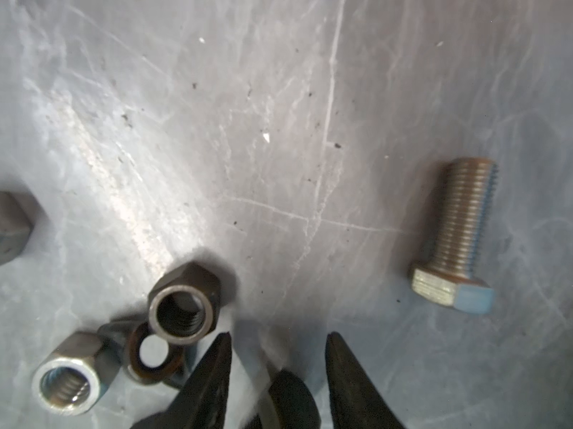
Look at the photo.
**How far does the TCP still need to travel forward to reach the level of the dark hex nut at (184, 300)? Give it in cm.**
0.9 centimeters

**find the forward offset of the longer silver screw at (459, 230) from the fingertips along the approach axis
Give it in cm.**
1.1 centimeters

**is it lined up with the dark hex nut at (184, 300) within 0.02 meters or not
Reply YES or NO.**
NO

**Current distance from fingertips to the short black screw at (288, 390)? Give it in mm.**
20 millimeters

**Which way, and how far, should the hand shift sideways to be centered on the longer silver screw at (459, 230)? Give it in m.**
Right: 0.065 meters

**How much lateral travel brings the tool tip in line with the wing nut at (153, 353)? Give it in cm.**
Left: 4.5 centimeters

